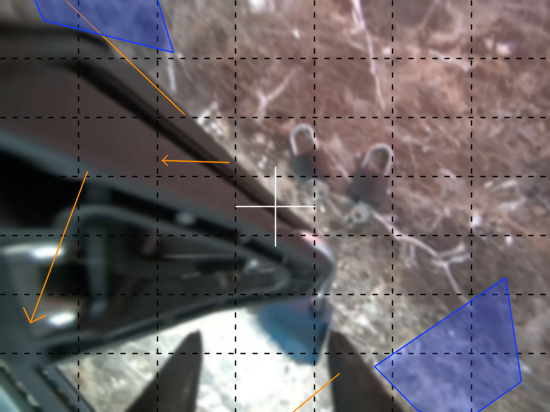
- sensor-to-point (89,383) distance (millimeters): 237
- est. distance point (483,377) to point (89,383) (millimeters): 393
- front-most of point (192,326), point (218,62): point (192,326)
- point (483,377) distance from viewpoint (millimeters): 208
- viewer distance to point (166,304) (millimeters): 63
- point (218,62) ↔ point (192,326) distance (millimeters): 283
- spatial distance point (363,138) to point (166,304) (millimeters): 240
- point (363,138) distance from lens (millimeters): 248
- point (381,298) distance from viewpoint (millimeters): 225
